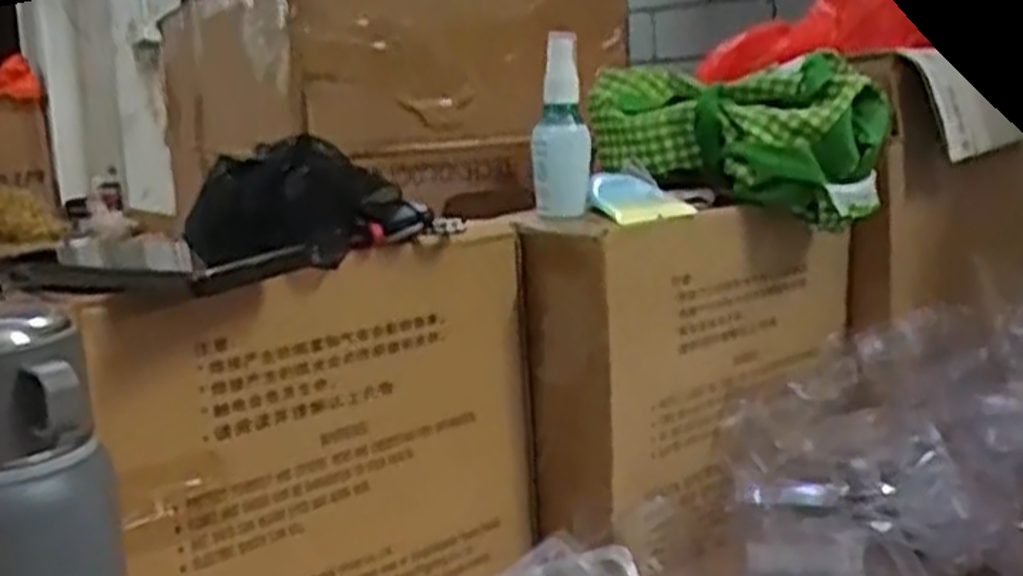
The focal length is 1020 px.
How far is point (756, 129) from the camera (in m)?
0.694
